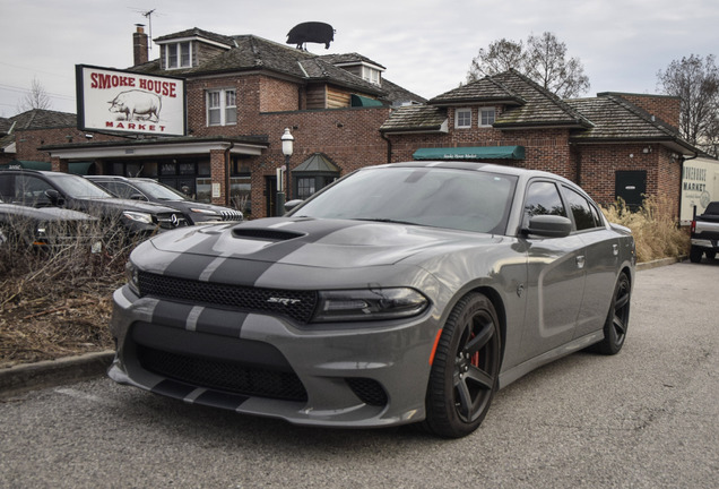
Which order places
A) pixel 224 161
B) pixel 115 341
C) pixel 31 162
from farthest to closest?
pixel 31 162
pixel 224 161
pixel 115 341

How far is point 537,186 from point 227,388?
2.71 meters

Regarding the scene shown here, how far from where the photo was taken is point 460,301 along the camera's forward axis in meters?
3.46

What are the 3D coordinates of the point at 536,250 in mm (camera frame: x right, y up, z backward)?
(1115, -39, -4289)

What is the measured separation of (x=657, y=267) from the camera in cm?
1681

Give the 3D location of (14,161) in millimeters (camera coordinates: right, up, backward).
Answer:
(-20134, 4844, -39688)

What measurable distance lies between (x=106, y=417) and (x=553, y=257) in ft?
9.50

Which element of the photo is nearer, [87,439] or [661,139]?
[87,439]

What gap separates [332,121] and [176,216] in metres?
19.9

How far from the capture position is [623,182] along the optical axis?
1016 inches

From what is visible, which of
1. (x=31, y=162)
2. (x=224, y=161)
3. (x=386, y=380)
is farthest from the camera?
(x=31, y=162)

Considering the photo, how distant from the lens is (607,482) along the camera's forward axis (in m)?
3.06

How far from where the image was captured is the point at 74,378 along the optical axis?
4.42 metres

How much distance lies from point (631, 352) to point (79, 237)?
17.1 ft

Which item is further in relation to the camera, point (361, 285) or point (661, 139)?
point (661, 139)

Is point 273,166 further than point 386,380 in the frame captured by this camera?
Yes

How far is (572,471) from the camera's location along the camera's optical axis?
3178 millimetres

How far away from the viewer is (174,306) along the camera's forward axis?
131 inches

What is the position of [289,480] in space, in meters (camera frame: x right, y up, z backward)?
(-0.30, -1.02, -2.93)

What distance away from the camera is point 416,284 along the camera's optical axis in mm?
3162

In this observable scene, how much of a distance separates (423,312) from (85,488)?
5.33 ft

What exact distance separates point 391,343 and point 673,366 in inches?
137

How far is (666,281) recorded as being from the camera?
13031 millimetres
